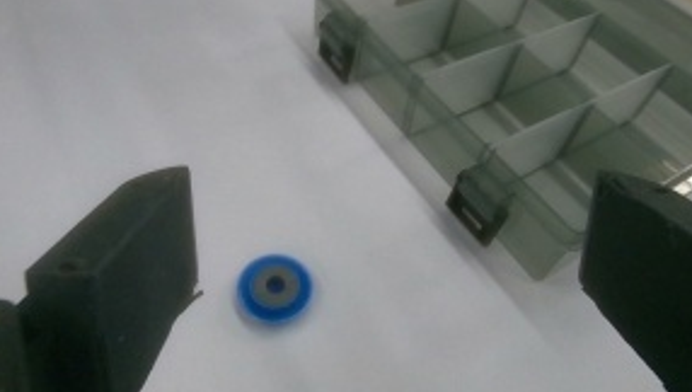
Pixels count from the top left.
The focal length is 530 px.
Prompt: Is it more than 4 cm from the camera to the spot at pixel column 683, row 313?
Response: Yes.

